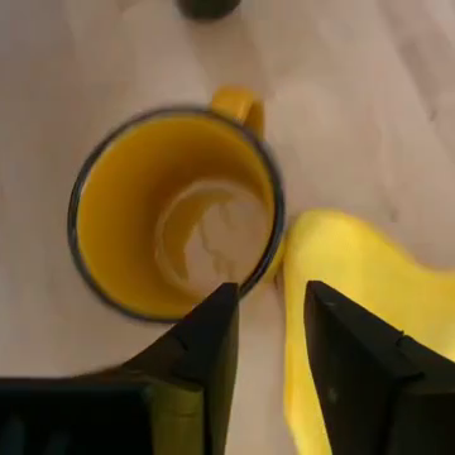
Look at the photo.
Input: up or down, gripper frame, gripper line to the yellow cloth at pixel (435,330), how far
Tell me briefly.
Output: The yellow cloth at pixel (435,330) is 7.1 centimeters down.
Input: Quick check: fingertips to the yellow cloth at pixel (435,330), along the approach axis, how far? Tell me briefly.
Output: Close to 9.4 centimeters.
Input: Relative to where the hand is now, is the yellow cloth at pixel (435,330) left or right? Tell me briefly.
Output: For the yellow cloth at pixel (435,330), it's right.
